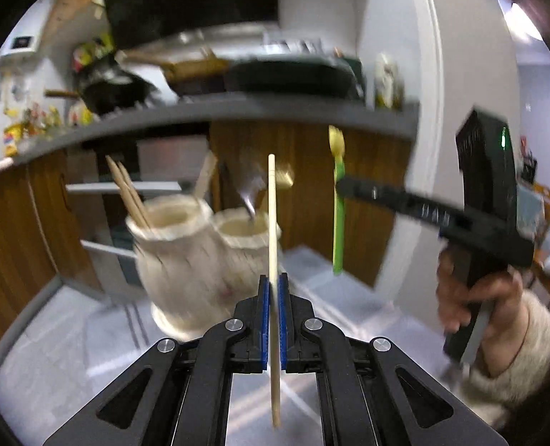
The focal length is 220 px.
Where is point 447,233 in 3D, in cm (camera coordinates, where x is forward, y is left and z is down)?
(9.6, -9.7, 0.5)

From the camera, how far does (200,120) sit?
436mm

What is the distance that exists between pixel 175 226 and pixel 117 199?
46.0 cm

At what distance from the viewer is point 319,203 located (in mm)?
475

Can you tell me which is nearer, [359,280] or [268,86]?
[268,86]

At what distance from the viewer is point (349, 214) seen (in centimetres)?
47.6

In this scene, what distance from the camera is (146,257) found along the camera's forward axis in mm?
174

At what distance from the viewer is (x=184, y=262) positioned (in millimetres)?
182

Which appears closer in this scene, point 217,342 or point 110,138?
point 217,342

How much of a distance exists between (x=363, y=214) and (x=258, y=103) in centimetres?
32.6

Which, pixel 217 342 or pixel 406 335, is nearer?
pixel 217 342

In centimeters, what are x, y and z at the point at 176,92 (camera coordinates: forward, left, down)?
(61.1, 34.1, -45.3)

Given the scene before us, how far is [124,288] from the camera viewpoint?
0.691 m

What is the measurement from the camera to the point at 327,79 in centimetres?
33.3

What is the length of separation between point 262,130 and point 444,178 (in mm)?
364

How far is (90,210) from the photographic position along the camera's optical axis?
1.810 feet

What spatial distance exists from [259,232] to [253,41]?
0.980m
